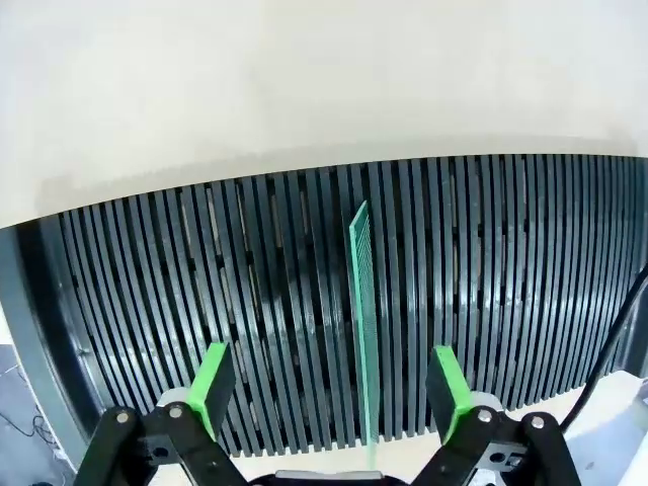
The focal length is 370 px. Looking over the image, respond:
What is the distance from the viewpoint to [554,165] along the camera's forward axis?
186 millimetres

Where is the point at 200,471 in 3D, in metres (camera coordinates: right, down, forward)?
(-0.029, 0.052, 0.073)

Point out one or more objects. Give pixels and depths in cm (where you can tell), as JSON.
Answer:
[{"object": "long black ribbed rack", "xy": [152, 294], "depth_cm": 18.6}, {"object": "thin green board", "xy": [361, 304]}]

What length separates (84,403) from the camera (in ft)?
0.611

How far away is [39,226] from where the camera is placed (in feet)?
0.545

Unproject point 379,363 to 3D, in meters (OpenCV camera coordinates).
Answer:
(0.034, 0.067, 0.211)

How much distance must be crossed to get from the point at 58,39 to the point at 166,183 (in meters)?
0.137

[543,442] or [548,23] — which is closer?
[543,442]

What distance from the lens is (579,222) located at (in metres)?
0.195

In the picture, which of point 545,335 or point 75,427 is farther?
point 545,335

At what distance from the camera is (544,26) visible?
0.182 meters

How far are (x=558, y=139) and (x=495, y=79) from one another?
6.2 centimetres

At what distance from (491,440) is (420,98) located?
0.586 ft

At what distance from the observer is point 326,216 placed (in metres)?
0.184

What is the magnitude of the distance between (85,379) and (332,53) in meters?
0.252

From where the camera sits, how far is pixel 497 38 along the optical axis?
0.603 feet

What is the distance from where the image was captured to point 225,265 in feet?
0.623
